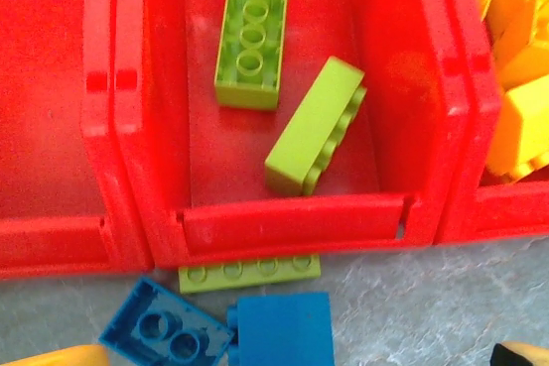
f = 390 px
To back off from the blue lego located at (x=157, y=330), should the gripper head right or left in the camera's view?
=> right
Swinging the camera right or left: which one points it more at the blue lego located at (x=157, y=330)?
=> left
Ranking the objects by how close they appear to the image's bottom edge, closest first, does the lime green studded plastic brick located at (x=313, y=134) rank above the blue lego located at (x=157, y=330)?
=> no
